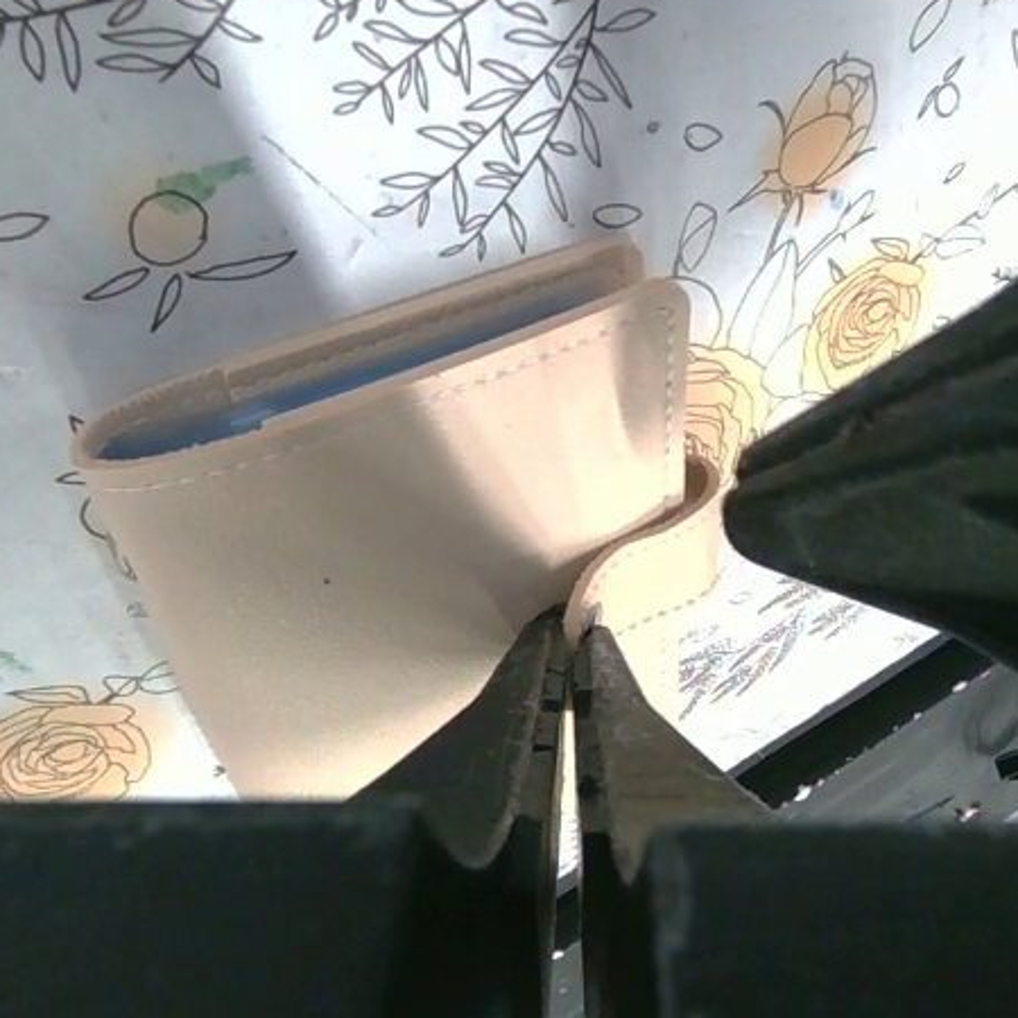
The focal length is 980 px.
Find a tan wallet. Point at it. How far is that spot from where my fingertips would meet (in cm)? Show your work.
Where the fingertips would meet: at (564, 644), depth ≈ 14.9 cm
Tan wallet: at (410, 478), depth ≈ 12.0 cm
Forward = object depth - fingertip depth = 12.0 - 14.9 = -2.9 cm
Right of the fingertips ≈ -1.9 cm
Down from the fingertips ≈ -2.4 cm
Total distance = √(forward² + right² + down²) = √((-2.9)² + (-1.9)² + (-2.4)²) = 4.2 cm
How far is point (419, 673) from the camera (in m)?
0.141
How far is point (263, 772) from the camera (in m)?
0.143
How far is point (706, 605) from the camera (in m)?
0.196
